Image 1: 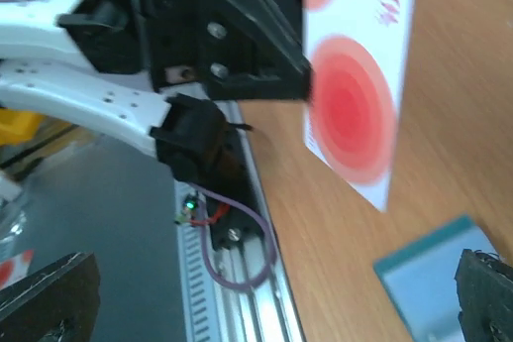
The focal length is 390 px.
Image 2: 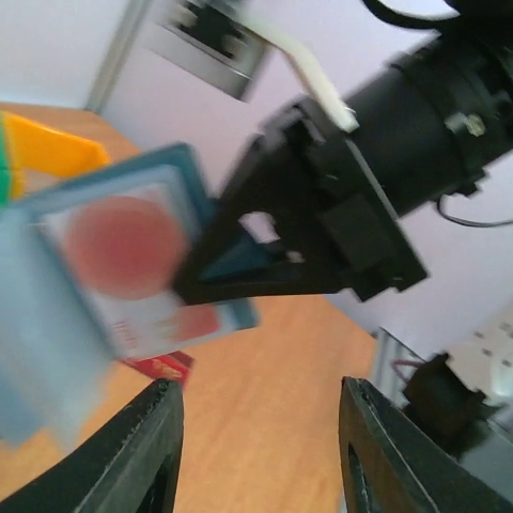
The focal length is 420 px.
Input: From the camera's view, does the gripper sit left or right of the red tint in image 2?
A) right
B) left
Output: A)
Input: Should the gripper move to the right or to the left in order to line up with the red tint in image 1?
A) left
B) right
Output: B)
